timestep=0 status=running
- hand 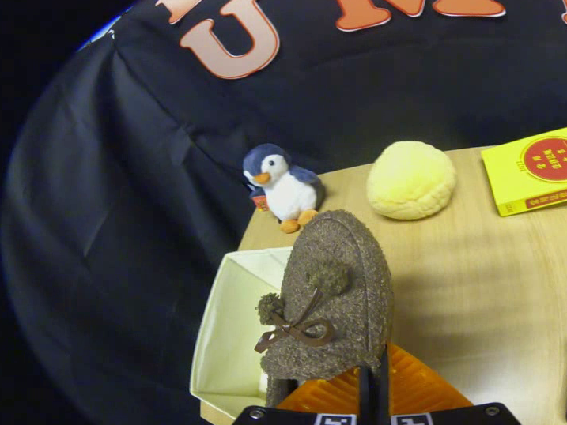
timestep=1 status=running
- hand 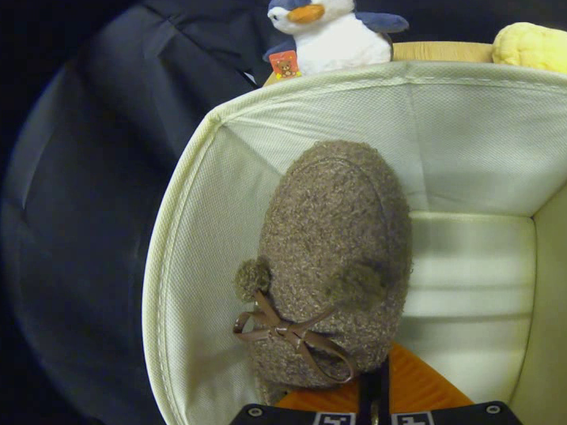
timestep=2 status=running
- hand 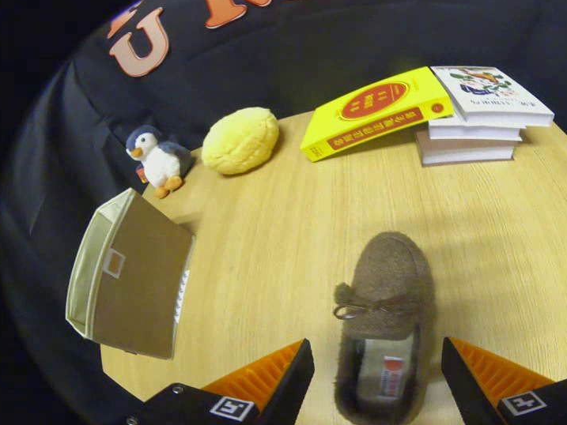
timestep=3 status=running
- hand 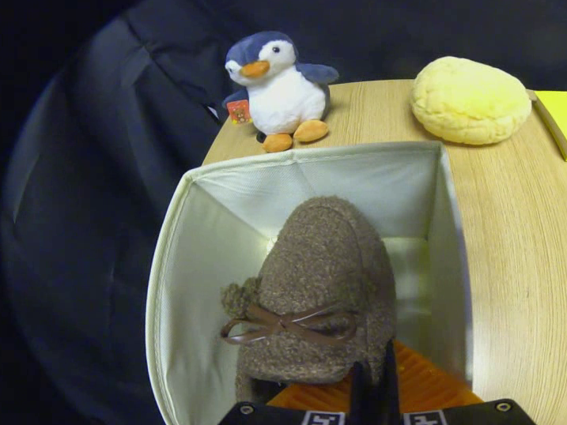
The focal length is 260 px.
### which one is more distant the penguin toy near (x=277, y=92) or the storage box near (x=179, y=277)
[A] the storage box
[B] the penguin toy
[B]

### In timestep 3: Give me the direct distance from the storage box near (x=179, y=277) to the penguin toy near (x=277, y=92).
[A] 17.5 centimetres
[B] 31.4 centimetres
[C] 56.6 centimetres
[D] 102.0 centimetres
[B]

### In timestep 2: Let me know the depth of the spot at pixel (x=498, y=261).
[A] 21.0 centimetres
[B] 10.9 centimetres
[A]

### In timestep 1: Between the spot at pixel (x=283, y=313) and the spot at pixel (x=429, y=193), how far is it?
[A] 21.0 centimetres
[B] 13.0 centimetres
[B]

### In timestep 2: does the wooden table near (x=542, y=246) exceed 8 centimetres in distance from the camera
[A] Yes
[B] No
[A]

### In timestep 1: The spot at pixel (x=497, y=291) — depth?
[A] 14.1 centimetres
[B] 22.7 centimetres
[A]

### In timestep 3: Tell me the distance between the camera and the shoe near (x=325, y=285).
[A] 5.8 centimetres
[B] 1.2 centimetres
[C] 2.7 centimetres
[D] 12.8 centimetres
[D]

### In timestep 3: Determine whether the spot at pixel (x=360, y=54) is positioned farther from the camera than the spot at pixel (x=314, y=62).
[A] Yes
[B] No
[B]

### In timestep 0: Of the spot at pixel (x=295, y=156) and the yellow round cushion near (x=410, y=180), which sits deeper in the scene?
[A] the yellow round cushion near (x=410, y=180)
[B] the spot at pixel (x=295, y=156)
[B]

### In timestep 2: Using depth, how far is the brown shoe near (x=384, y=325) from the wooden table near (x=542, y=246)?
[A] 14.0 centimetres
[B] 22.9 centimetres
[B]

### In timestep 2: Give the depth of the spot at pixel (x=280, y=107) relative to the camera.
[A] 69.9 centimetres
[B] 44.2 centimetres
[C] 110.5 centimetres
[A]

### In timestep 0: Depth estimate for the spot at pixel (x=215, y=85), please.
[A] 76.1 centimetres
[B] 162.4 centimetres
[A]

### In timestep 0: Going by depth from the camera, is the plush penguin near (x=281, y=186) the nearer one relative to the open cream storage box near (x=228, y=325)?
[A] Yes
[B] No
[B]

